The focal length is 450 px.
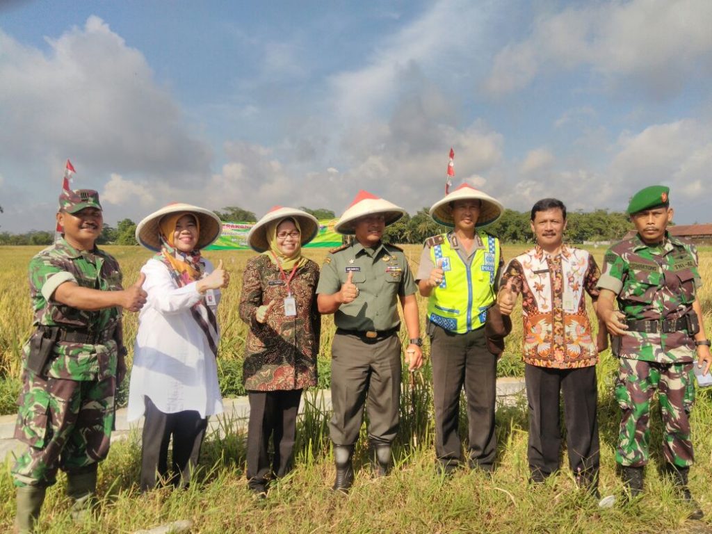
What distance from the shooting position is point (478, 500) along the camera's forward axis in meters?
2.64

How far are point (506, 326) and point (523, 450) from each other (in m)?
1.11

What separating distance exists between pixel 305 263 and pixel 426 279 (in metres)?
0.78

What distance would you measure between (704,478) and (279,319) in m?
2.91

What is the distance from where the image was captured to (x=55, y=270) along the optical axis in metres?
2.21

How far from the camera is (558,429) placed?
9.29 ft

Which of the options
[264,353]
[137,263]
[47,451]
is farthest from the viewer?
[137,263]

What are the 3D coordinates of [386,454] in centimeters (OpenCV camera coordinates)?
(20, 120, 289)

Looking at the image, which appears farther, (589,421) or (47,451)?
(589,421)

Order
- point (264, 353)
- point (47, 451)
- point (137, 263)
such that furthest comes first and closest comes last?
1. point (137, 263)
2. point (264, 353)
3. point (47, 451)

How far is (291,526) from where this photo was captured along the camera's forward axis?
2.43 metres

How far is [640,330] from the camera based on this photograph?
2.65m

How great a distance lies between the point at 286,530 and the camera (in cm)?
238

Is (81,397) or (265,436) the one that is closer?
(81,397)

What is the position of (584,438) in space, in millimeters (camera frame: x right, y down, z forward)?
(1399, 1050, 2756)

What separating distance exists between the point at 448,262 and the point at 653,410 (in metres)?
2.53

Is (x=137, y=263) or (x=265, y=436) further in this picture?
(x=137, y=263)

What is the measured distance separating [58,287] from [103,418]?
30.8 inches

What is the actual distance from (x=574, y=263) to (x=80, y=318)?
9.29ft

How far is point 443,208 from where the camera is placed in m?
3.22

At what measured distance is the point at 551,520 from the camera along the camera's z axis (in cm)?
246

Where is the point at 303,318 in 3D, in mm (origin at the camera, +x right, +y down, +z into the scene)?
(-330, 326, 2828)

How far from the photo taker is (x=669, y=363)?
102 inches
